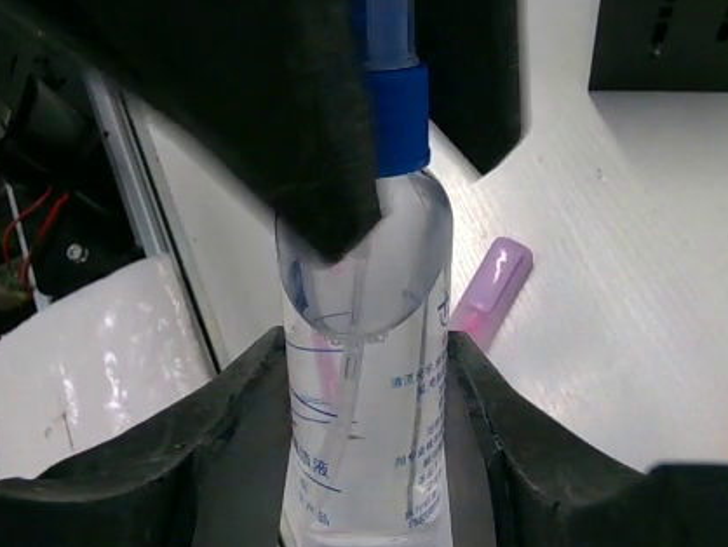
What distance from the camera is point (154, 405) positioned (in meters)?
0.397

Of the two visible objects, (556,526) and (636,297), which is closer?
(556,526)

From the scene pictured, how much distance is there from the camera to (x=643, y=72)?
37.2 centimetres

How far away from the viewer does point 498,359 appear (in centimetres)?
36.5

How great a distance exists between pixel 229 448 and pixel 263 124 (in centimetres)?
4.3

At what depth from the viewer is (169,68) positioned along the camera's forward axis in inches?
3.72

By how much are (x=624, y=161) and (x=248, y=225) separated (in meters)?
0.226

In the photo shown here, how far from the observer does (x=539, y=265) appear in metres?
0.375

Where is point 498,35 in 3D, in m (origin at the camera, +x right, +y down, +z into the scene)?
(0.022, -0.038, 0.107)

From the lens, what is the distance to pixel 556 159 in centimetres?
39.1

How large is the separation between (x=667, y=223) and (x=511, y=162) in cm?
9.4

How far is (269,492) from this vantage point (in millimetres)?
117

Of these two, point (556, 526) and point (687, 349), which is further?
point (687, 349)

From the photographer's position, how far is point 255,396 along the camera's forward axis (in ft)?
0.353

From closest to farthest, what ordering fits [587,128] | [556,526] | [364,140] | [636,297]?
[556,526] < [364,140] < [636,297] < [587,128]

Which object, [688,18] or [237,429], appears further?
[688,18]

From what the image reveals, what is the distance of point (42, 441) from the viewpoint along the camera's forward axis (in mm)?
410

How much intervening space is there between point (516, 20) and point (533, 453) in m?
0.068

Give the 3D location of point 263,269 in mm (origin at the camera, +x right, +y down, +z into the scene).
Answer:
(-60, -3, 413)

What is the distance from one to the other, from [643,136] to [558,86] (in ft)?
0.195

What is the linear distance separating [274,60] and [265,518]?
0.074 m

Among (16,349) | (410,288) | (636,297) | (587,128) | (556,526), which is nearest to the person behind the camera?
(556,526)

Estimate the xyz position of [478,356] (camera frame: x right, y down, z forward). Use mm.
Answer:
(21, 15, 123)
